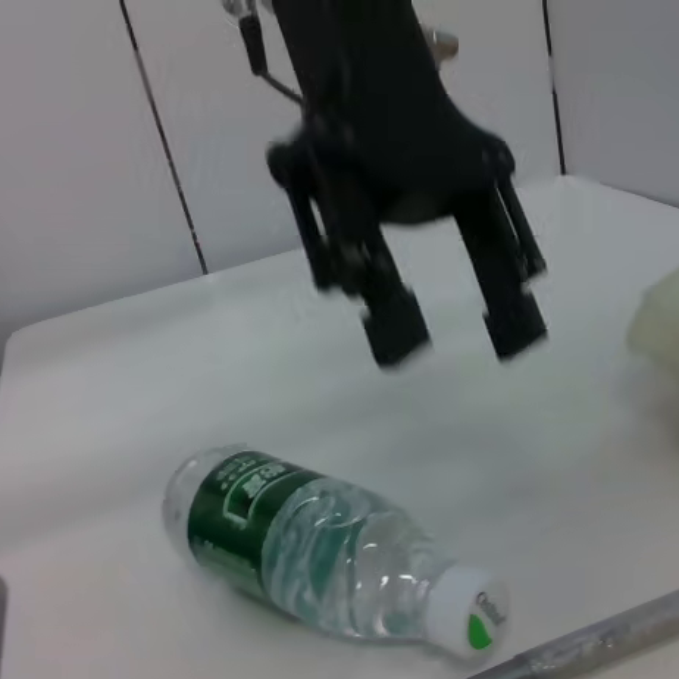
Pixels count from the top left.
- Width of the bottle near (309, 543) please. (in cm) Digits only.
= 6.0
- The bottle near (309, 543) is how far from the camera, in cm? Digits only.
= 36.4
